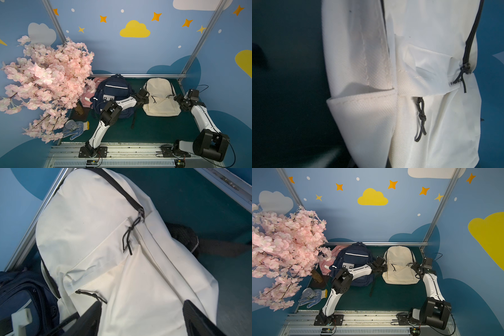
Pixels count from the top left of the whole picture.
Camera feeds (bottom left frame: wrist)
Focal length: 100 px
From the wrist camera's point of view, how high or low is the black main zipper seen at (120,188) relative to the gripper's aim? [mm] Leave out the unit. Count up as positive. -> 101
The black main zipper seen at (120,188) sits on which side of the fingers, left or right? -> left
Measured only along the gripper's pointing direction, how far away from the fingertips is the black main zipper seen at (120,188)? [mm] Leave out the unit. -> 181
